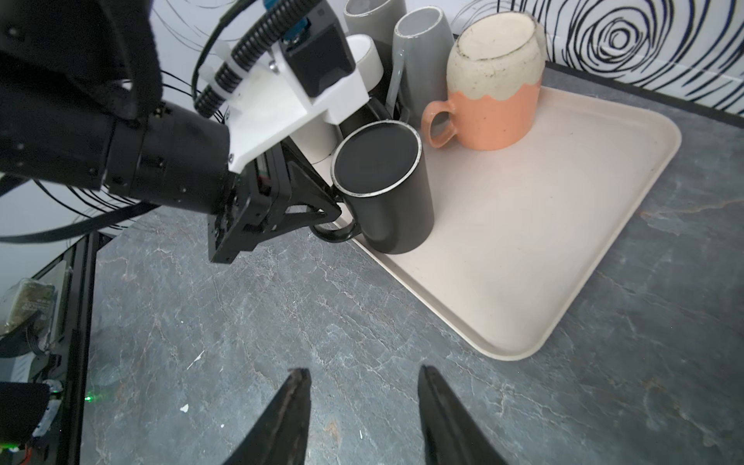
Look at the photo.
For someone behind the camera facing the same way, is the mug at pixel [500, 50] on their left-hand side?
No.
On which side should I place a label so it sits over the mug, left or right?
Right.
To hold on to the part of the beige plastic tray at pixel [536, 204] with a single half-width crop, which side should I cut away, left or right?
Left.
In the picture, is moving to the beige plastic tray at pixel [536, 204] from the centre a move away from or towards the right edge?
Towards.
